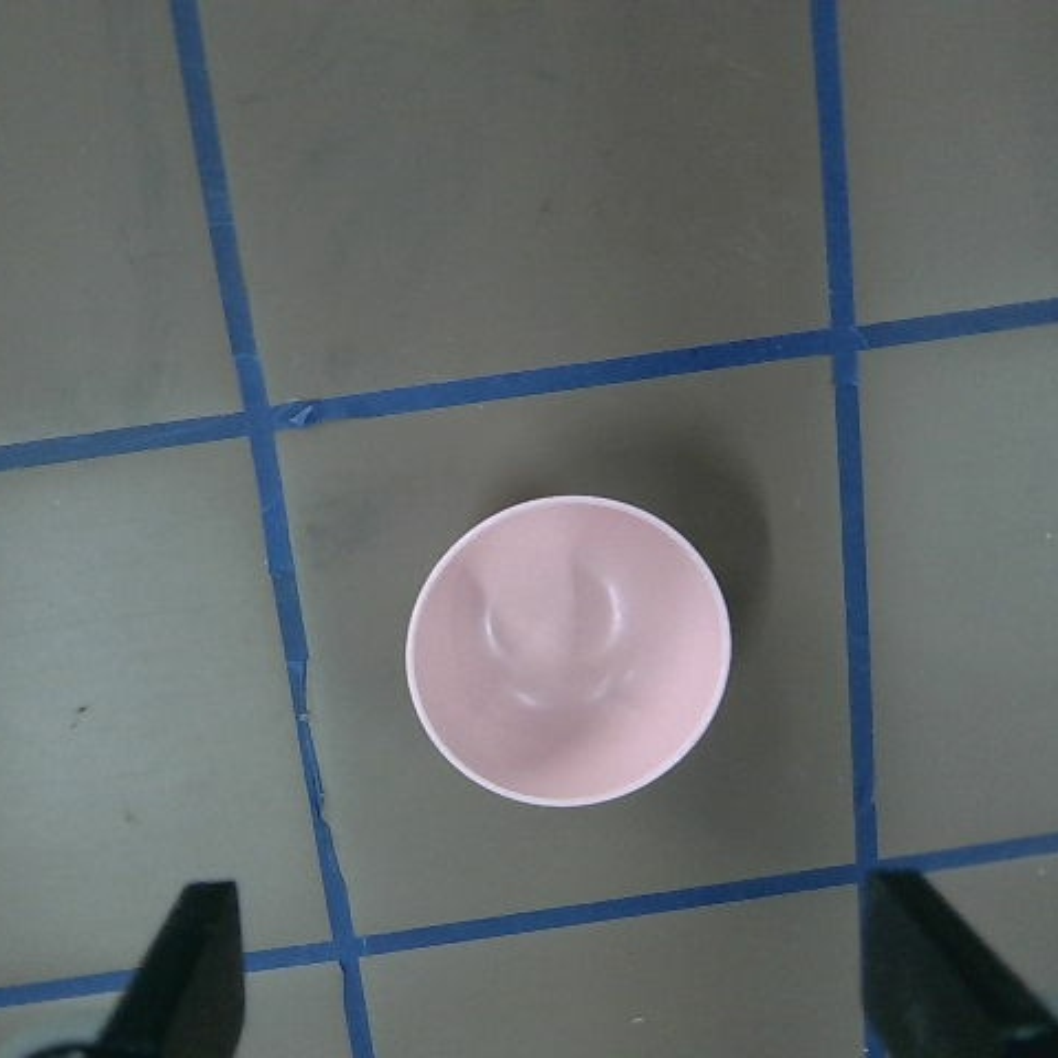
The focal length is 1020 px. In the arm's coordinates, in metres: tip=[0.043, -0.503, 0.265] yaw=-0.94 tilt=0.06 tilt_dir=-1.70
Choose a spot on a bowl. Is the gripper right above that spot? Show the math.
Bowl: at (569, 627)
Going straight down, the gripper lands at: (476, 583)
Gap right in the image ≈ 0.038 m
Gap up in the image ≈ -0.021 m
Image right, in the arm's axes = (cos(yaw), sin(yaw)) = (cos(-0.94), sin(-0.94)) = (0.590, -0.808)
Image up, in the arm's axes = (-sin(yaw), cos(yaw)) = (0.808, 0.590)
Move = gap right · image right + gap up · image up = 0.038 · (0.590, -0.808) + (-0.021) · (0.808, 0.590) = (0.005, -0.043) m
New position = tip + move = (0.043, -0.503) + (0.005, -0.043) = (0.048, -0.546) m
Length of the move = √(0.005² + (-0.043)²) = 0.043 m
Lined up (within 0.02 m)? 0.043 ≥ 0.02, so no
